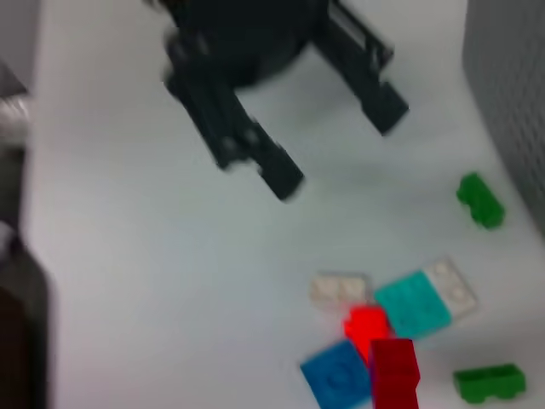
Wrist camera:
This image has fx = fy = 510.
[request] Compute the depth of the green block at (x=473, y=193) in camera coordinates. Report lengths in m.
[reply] It's roughly 0.293m from the lens.
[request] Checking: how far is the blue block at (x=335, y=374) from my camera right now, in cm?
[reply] Estimated at 26.6cm.
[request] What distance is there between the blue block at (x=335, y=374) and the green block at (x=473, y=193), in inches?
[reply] Somewhere around 5.0in.
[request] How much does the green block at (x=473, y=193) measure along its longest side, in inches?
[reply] I'd guess 1.3in.
